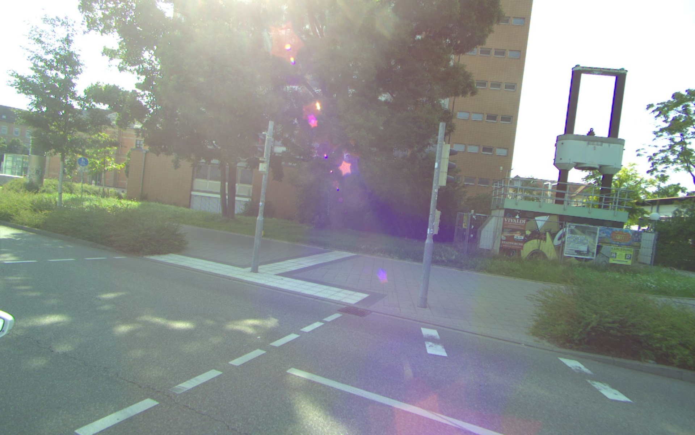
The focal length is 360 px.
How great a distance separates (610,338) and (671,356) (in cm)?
82

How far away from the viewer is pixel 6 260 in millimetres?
6812

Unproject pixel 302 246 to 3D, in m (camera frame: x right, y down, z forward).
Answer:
(-1.85, 0.72, 14.18)

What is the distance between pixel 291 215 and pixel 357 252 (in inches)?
692

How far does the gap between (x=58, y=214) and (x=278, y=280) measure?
8211 millimetres

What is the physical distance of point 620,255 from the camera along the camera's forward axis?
13.7m

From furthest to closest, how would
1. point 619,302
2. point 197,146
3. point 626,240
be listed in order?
point 197,146 → point 626,240 → point 619,302

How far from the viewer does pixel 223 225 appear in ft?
60.2

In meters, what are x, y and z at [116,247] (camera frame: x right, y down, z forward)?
(-6.31, 0.53, 9.66)

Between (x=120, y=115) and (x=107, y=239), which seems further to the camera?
(x=120, y=115)

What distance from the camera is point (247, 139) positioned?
1546 cm

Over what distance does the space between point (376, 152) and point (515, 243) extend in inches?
273

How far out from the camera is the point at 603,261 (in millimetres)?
14501

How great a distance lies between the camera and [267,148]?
27.7 feet

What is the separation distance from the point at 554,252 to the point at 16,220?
19672 millimetres

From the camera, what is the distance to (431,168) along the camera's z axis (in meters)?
18.5

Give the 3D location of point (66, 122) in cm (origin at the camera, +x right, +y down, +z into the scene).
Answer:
(-932, -333, 1180)

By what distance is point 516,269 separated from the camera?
12.4 m

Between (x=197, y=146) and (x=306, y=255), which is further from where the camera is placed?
(x=197, y=146)

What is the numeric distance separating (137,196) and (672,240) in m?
48.2

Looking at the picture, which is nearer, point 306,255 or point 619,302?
point 619,302

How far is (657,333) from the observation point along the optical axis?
514 cm

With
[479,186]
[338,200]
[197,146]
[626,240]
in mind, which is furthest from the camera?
[479,186]
